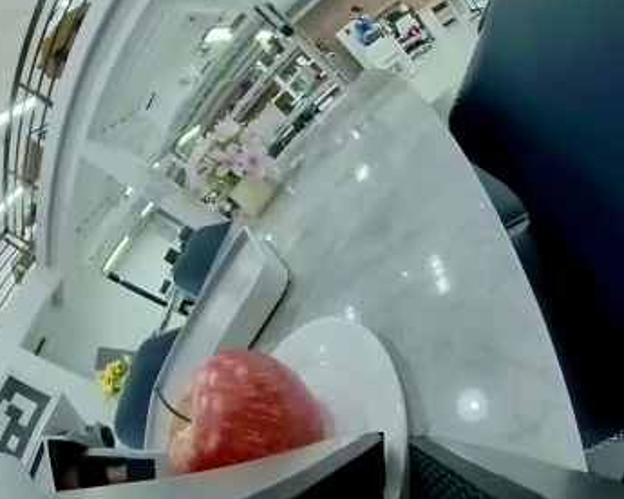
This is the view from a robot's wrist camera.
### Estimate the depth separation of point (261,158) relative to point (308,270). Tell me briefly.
Depth difference is 281mm.

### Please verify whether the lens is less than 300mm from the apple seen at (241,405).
yes

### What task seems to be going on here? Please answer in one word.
Pick-and-place

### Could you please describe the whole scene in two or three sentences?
A red apple is close to the camera, near a white plate and a white tray on a glossy, pale tabletop. Pink and white flowers in a pot stand further along the table, and there are dark chairs around it. Behind them is a bright indoor space with shelves, railings and ceiling lights.

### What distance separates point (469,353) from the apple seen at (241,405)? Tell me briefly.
109mm or so.

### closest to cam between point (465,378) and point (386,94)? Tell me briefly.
Point (465,378), I think.

